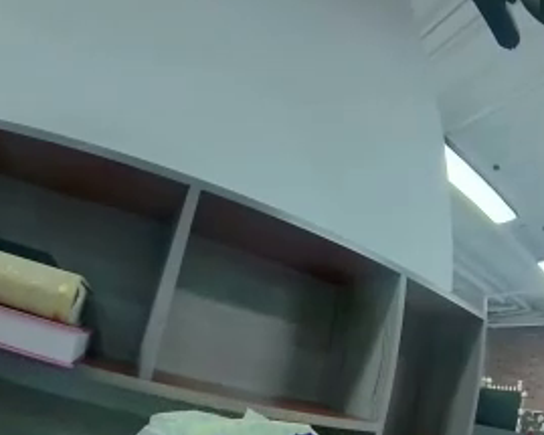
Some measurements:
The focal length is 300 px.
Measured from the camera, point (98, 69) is 48 cm away.
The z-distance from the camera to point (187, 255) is 42 cm.
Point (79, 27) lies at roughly 50 cm from the camera.
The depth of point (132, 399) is 31 cm.
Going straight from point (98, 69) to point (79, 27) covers 13 cm.
